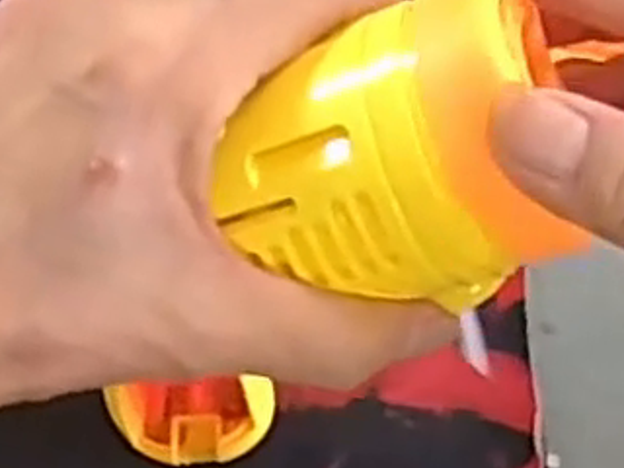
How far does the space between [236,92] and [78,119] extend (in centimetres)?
3.1

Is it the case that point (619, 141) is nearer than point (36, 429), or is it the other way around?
point (619, 141)

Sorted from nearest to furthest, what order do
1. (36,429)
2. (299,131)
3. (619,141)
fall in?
(619,141) < (299,131) < (36,429)

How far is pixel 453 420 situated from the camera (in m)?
0.368

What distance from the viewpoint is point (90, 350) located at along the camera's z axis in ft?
0.752

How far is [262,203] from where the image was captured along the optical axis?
9.63 inches

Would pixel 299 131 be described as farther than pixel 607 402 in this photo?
No

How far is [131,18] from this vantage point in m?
0.224

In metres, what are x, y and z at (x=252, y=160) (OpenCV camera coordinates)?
(-0.012, -0.014, 0.245)

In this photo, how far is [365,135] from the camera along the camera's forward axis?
9.25 inches

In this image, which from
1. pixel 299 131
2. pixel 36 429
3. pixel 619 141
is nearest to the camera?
pixel 619 141

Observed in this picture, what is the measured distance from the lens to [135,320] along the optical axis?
229 mm

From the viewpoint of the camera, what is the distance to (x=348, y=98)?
0.238 metres

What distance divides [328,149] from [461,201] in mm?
27

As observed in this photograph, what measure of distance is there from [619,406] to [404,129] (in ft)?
0.554

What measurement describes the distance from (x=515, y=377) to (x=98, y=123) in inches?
7.38

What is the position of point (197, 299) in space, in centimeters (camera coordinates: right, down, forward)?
(-2.1, 1.2, 23.4)

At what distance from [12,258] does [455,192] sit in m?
0.083

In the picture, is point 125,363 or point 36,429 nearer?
point 125,363

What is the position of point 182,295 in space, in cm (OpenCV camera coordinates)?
(-2.4, 1.1, 23.3)

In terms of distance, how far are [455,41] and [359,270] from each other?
0.156 ft

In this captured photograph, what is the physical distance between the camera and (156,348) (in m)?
0.232

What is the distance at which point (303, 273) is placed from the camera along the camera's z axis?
0.250 m
